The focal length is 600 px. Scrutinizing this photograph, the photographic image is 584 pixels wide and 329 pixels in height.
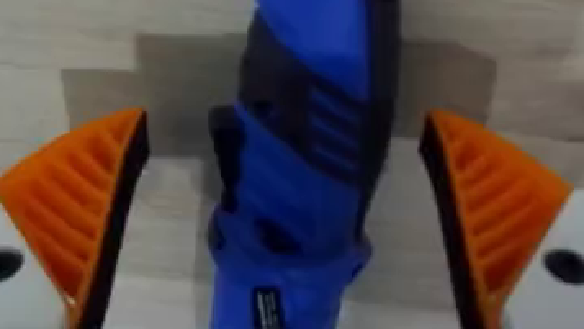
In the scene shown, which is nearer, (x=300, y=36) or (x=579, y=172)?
(x=300, y=36)

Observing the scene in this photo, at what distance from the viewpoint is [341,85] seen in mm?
166

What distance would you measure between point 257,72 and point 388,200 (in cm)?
8.6

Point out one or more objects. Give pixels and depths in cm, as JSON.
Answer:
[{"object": "blue screwdriver", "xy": [300, 151], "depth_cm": 17.7}]

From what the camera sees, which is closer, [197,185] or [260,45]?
[260,45]

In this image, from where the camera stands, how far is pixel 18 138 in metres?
0.215

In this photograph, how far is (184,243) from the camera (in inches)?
9.56

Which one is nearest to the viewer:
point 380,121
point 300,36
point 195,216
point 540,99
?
point 300,36

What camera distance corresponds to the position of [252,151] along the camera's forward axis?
0.592 feet

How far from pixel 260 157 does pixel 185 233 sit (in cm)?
7.4

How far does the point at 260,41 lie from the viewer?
0.551ft

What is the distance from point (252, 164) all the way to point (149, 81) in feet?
0.168

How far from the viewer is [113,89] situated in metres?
0.204

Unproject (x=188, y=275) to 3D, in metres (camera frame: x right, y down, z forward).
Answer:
(-0.043, 0.046, 0.253)

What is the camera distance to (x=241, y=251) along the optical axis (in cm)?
19.6

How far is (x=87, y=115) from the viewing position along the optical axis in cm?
21.1

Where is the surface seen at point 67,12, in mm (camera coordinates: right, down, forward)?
(-73, -50, 189)

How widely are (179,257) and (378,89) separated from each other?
0.120 m
